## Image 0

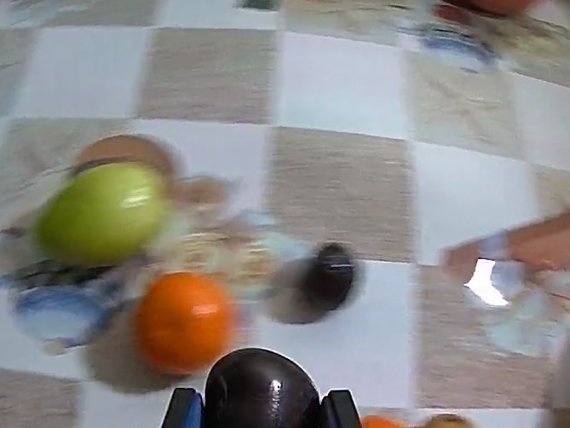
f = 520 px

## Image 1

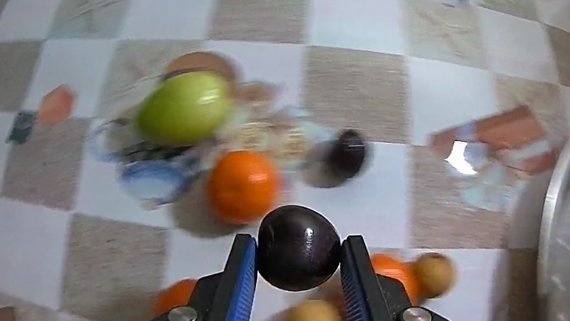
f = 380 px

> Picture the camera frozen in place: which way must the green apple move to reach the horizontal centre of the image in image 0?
right
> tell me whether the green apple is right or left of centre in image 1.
left
